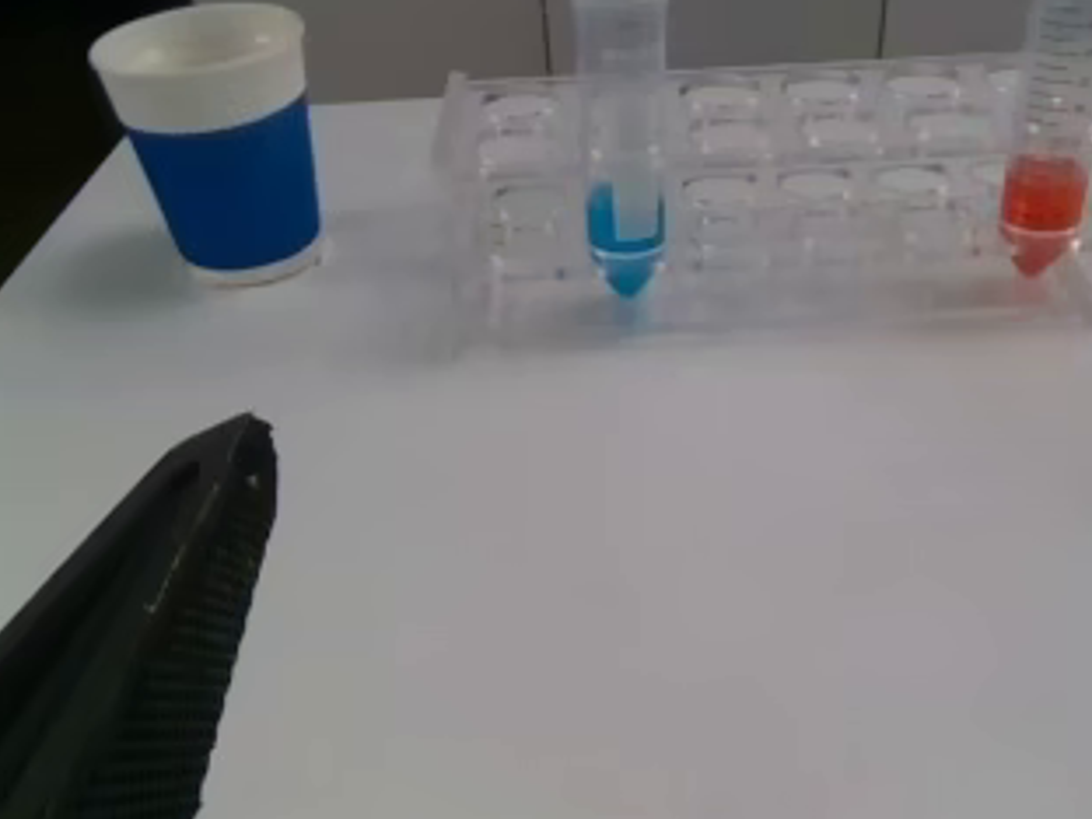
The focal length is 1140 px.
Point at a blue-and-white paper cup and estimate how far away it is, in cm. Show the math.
Pixel: (218, 159)
Edges: (194, 9), (218, 281)
Size in the image = sqrt((218 - 194)**2 + (281 - 9)**2) = 273 px
True size ~ 10.6 cm
Depth = focal length * true size / size in the image = 1140 * 10.6 / 273 = 44.3 cm
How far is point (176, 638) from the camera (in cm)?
9.3
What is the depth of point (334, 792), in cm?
27.2
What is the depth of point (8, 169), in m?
2.402
